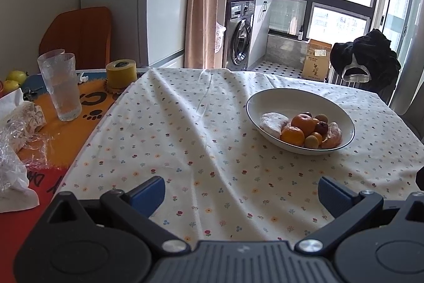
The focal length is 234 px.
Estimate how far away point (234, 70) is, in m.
2.119
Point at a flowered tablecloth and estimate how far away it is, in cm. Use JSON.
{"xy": [189, 139], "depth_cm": 37.6}
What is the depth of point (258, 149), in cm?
38.2
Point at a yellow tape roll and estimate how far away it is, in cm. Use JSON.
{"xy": [121, 74], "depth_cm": 49.9}
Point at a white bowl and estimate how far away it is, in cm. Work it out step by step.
Pixel: (344, 114)
Opposite edges: (245, 105), (352, 139)
Apparent size = sqrt((352 - 245)^2 + (139 - 105)^2) = 112 px
True size ≈ 20.4 cm
Depth = focal length * true size / apparent size = 234 * 20.4 / 112 = 42.6 cm
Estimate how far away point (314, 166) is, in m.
0.362
